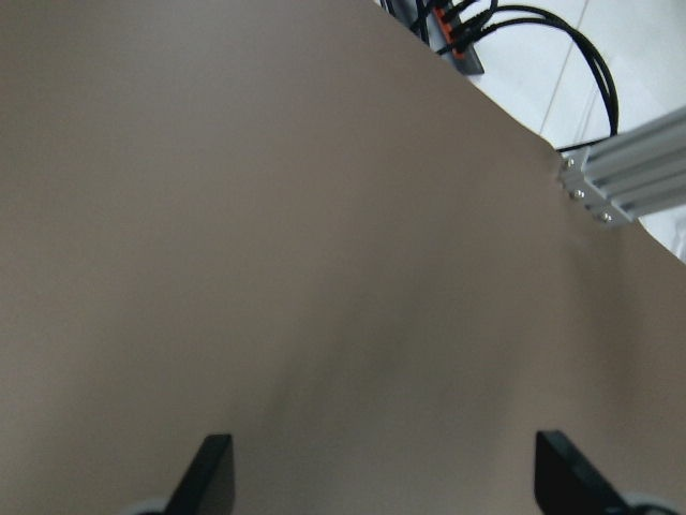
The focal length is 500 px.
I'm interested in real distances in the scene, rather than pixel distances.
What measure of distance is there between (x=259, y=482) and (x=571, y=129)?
48.3cm

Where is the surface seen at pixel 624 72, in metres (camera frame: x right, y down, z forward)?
(0.344, -0.230, 0.608)

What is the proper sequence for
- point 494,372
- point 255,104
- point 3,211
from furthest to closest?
point 494,372 → point 255,104 → point 3,211

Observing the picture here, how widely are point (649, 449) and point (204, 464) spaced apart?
1.249 feet

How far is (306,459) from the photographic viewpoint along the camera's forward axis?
0.887 ft

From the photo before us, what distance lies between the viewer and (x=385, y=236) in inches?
12.91

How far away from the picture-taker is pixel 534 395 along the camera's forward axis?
348 millimetres

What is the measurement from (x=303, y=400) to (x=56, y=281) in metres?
0.140

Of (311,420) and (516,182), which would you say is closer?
(311,420)

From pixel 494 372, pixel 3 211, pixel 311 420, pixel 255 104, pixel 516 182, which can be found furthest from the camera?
pixel 516 182

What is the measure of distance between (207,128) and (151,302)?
0.107 meters

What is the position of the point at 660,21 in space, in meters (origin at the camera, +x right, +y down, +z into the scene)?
(0.446, -0.335, 0.696)

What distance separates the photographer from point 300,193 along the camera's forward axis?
0.309m

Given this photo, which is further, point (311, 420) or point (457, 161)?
point (457, 161)

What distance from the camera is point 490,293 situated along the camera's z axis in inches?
13.91

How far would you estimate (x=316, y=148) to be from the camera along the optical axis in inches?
12.64

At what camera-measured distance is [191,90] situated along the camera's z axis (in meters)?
0.295

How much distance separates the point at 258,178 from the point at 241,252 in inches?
1.89

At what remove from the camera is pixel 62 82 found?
266 millimetres

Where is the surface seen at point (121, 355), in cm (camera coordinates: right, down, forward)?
(-10.9, 4.7, 24.5)

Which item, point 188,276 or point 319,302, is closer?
point 188,276

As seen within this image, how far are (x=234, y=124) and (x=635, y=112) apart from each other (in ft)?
1.677

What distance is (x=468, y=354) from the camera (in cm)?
33.5
